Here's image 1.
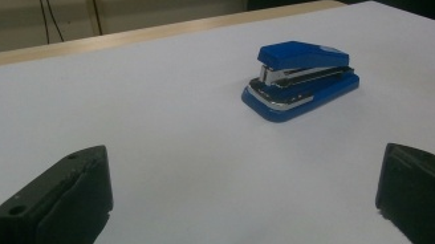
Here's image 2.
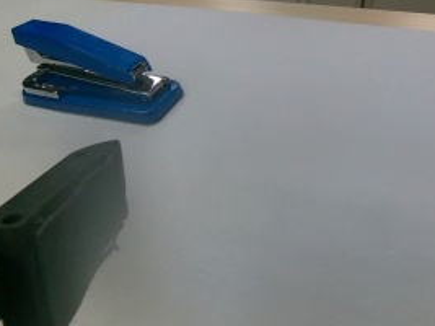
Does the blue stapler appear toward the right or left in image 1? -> right
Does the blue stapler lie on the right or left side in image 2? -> left
